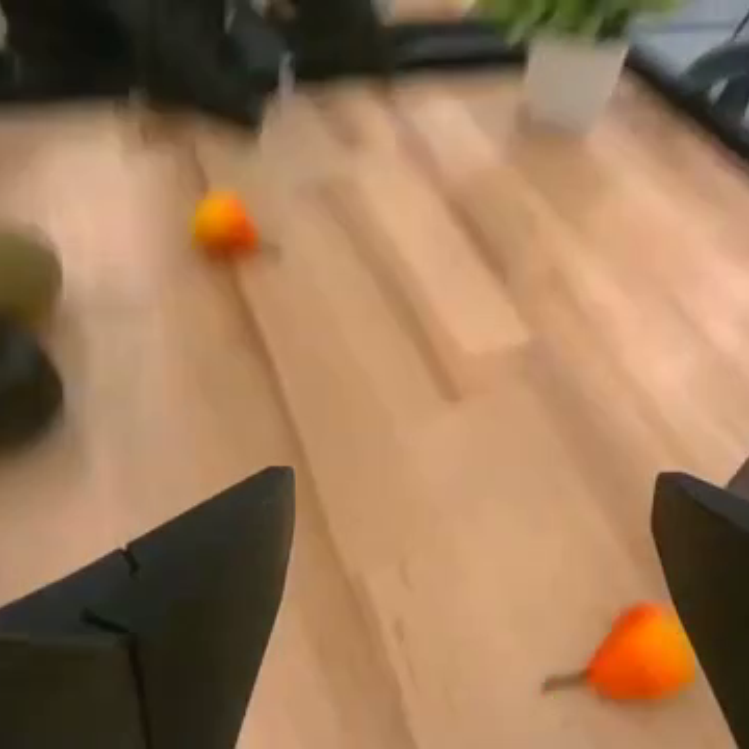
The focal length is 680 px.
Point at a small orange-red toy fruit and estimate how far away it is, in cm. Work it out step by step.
Pixel: (223, 225)
Edge pixels: (225, 192), (225, 254)
Span in the image = 254 - 192 = 62 px
Real span ≈ 3.4 cm
Distance from the camera = focal length × real span / span in the image = 680 × 3.4 / 62 = 37.3 cm
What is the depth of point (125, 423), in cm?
29.6
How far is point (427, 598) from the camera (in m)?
0.255
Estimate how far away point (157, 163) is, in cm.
43.6
